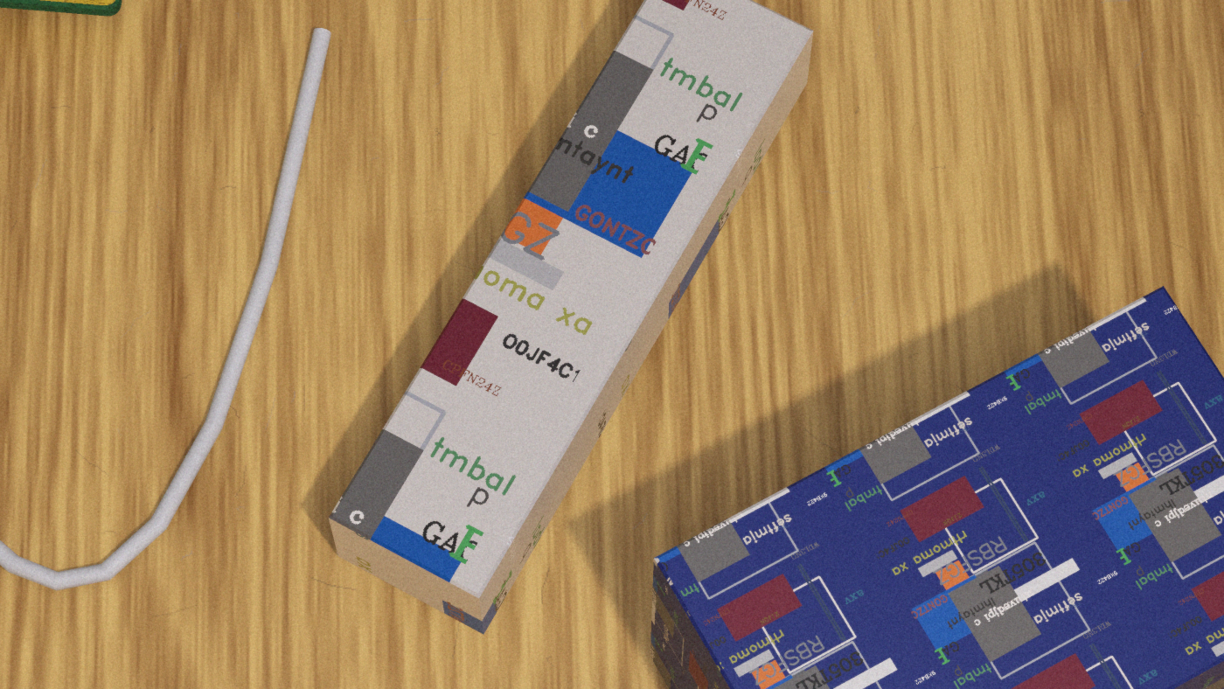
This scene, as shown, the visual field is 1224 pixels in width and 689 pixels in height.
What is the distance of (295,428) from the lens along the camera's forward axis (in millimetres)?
950

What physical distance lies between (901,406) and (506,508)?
120 millimetres

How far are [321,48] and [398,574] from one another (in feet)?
0.53

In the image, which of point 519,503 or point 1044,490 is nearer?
point 1044,490

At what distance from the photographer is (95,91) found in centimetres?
98.5

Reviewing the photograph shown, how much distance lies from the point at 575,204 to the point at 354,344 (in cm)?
7.6

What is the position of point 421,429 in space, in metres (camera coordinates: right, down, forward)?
(-0.050, 0.022, 0.912)

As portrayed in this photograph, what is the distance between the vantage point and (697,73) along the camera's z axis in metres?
0.95

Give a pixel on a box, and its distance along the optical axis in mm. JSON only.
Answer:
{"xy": [570, 302], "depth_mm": 924}

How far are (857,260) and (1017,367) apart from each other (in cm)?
11.6

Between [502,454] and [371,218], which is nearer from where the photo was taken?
[502,454]

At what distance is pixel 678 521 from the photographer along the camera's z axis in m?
0.94

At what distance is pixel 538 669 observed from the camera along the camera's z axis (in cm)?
92.6

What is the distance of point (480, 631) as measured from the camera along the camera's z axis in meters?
0.93

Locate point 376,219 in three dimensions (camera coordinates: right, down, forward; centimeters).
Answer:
(-6.6, -3.5, 97.2)

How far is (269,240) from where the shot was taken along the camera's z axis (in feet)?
3.16

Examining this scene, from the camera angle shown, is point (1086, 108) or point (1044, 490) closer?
point (1044, 490)

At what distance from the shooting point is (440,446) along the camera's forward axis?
2.986 feet
